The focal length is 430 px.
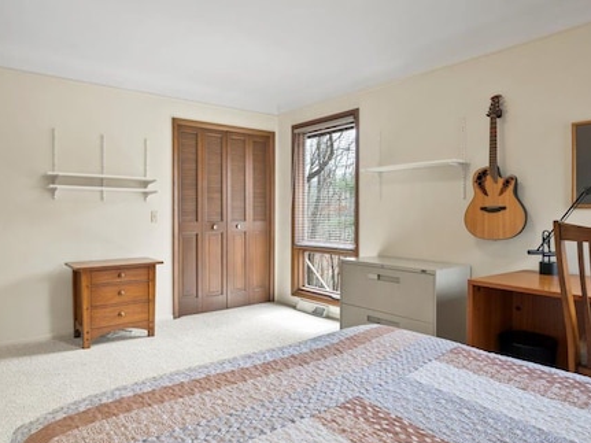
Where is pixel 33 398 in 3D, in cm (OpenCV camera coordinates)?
(-157, 106, 260)

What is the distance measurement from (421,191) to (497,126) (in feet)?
2.61

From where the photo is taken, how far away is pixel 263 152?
201 inches

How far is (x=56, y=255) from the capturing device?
3754mm

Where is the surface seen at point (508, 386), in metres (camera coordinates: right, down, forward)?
(0.59, 0.46, 1.25)

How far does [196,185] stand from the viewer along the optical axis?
4588 mm

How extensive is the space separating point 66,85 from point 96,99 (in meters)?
0.27

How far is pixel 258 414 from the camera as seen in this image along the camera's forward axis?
1041mm

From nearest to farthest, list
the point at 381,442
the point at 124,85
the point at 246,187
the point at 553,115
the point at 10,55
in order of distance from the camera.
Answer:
the point at 381,442, the point at 553,115, the point at 10,55, the point at 124,85, the point at 246,187

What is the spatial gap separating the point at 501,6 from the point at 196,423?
2.94 metres

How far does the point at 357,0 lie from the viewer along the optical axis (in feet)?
8.84

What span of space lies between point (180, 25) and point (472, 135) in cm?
231

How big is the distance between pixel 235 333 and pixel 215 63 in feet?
7.99

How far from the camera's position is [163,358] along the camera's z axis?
131 inches

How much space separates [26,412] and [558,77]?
3.82 m

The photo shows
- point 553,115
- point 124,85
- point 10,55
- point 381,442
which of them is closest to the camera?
point 381,442

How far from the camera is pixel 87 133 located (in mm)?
3887

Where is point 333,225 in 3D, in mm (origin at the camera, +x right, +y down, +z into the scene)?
(405, 37, 4654)

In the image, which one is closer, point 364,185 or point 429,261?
point 429,261

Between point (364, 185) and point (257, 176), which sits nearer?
point (364, 185)

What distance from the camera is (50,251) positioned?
3720 millimetres

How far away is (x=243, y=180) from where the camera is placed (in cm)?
494

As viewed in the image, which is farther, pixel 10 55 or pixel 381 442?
pixel 10 55
